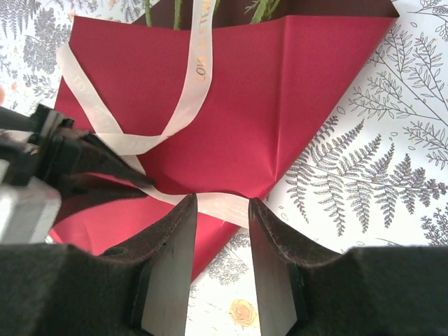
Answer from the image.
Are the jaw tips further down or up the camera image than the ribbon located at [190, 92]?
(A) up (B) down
(B) down

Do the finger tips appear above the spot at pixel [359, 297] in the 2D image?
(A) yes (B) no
(A) yes

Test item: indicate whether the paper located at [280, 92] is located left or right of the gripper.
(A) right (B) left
(A) right

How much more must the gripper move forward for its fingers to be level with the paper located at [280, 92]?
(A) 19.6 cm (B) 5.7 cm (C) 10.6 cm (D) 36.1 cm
(C) 10.6 cm

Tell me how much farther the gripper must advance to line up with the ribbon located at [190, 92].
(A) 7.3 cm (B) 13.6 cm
(B) 13.6 cm

